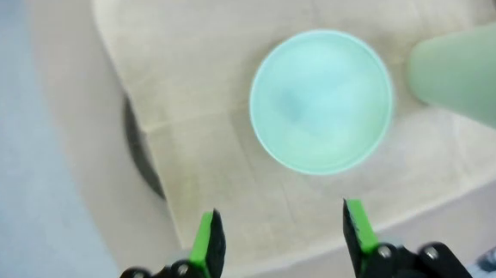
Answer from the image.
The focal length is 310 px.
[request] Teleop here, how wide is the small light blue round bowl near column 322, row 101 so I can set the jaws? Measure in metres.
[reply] Probably around 0.139 m.
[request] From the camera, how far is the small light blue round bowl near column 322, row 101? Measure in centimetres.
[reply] The camera is 29.3 cm from the small light blue round bowl near column 322, row 101.
